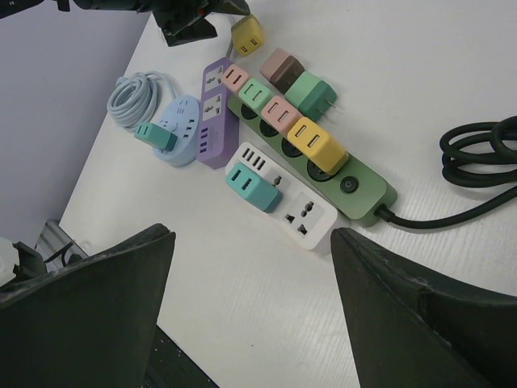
In the wrist camera image, does the green power strip at column 356, row 190 need to be moved right or left to be at the teal plug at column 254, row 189?
Left
From this view, does the teal plug appear narrower than 46 mm?
Yes
